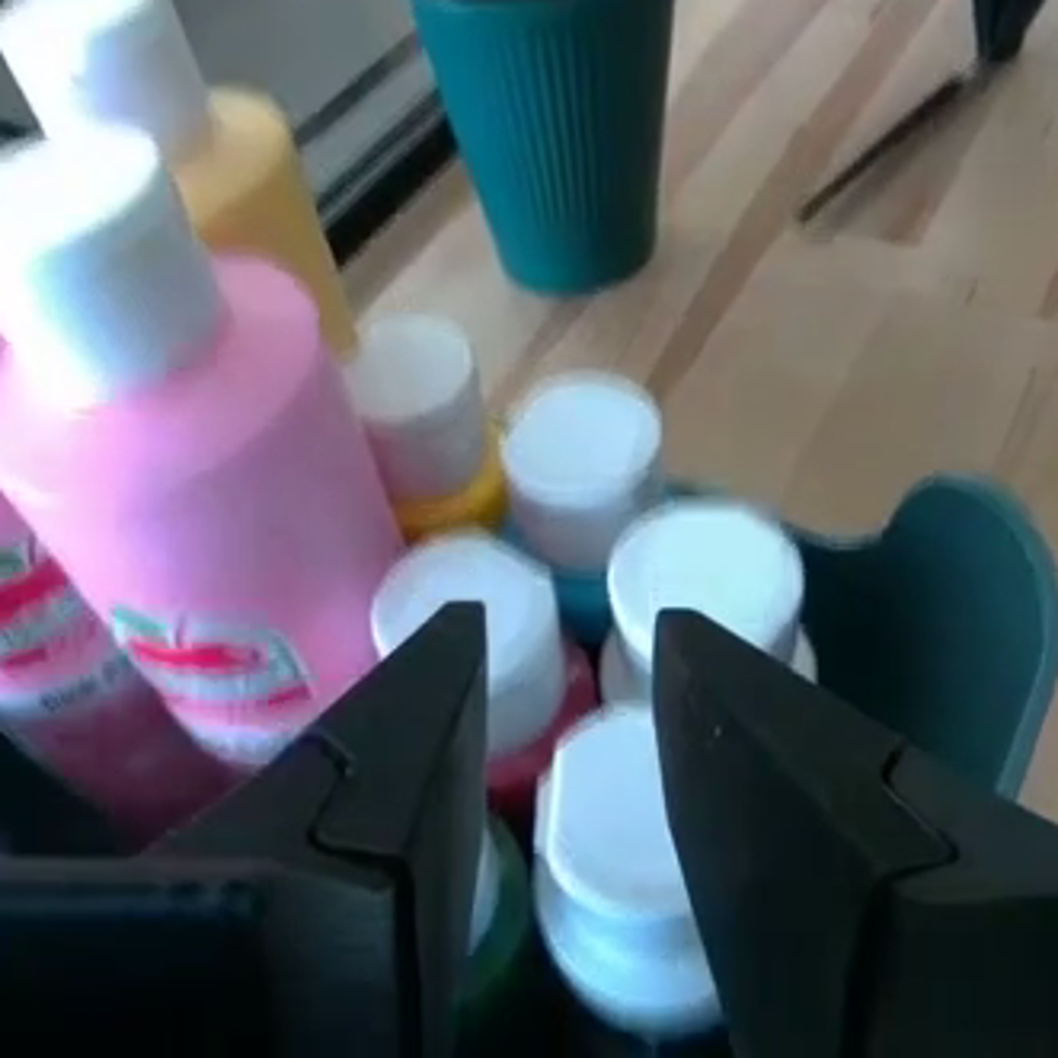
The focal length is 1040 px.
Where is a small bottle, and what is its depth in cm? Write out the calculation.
Position in the image: (171, 445)
Opposite edges: (36, 529), (311, 316)
Size in the image = sqrt((311 - 36)^2 + (529 - 316)^2) = 348 px
Real size: about 4.5 cm
Distance from the camera = focal length * real size / size in the image = 1040 * 4.5 / 348 = 13.4 cm
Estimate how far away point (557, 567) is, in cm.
17.3
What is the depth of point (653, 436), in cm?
16.7
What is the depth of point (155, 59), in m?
0.161
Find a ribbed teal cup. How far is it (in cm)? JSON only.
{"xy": [548, 46], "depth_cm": 27.8}
